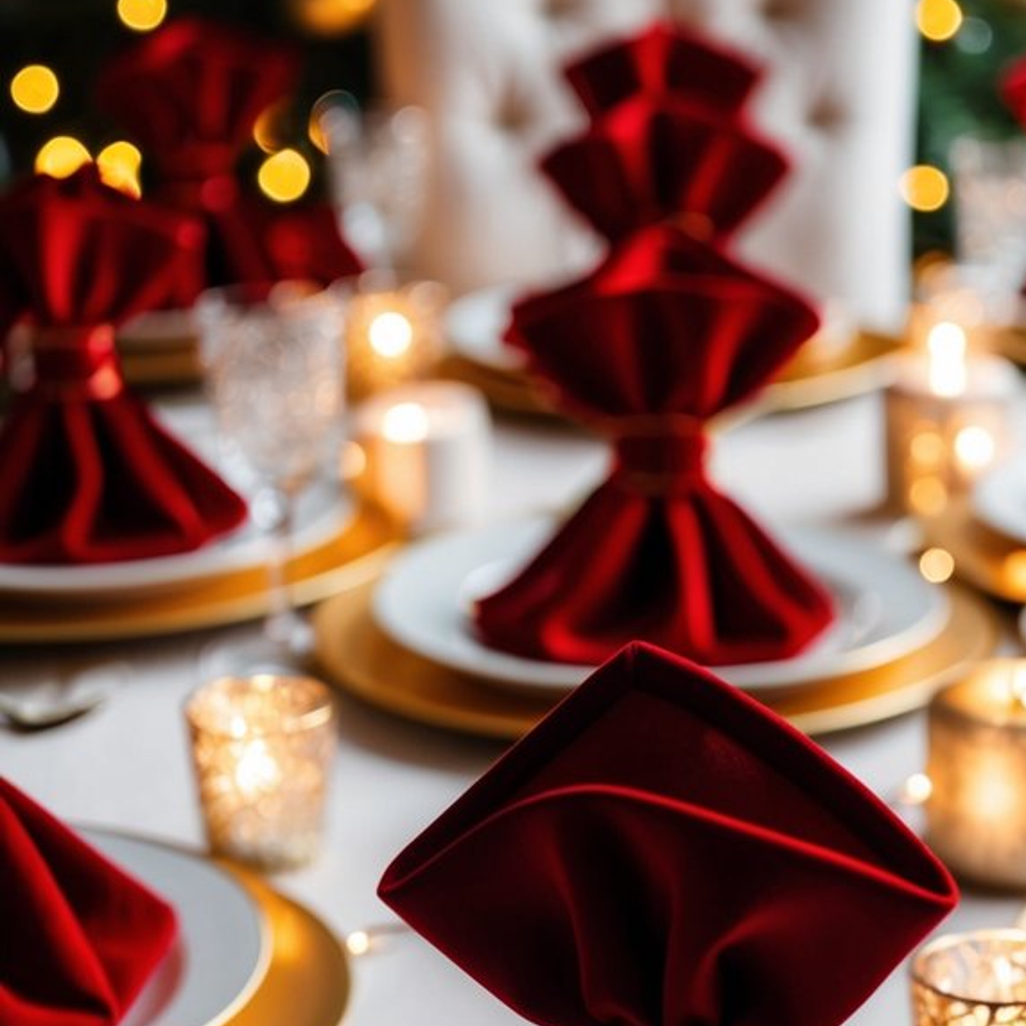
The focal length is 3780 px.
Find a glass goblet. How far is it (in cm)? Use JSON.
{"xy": [278, 418], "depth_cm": 155.1}
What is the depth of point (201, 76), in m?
2.055
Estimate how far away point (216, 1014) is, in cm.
119.6
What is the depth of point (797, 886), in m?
0.905
